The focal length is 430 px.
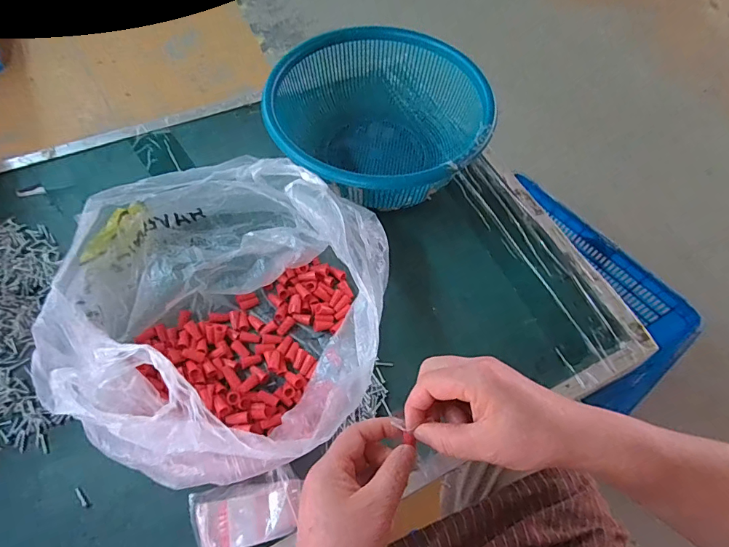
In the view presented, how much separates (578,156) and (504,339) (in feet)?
5.823

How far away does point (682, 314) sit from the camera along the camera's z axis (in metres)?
1.024

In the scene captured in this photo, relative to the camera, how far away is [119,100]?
1.802 meters

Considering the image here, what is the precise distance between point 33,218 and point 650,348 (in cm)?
78.0

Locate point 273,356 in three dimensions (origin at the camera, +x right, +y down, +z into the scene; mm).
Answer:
(-100, 90, 466)

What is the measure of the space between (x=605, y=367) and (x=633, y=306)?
2.504ft

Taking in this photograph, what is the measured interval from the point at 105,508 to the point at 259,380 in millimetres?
177

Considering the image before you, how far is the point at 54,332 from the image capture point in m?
0.370

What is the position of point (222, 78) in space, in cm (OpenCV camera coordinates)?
(-62.6, -86.1, 188.5)

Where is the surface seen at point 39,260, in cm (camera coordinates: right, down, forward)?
(-39.2, -1.5, 51.5)

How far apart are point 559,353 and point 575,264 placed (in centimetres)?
13.0

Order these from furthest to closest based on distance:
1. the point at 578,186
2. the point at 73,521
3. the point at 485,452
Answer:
the point at 578,186
the point at 73,521
the point at 485,452

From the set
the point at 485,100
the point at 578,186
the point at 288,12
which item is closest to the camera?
the point at 485,100

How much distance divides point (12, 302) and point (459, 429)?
504 mm

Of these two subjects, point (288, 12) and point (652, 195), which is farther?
point (288, 12)

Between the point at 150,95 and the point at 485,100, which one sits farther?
the point at 150,95

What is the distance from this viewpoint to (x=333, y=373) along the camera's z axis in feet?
1.438

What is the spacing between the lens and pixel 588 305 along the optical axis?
52.6cm

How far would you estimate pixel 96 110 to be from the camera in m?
1.766

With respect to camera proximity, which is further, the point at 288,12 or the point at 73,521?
the point at 288,12

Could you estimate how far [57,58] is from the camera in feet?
6.211

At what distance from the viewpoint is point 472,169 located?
62.5 cm

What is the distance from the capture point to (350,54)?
0.601 m
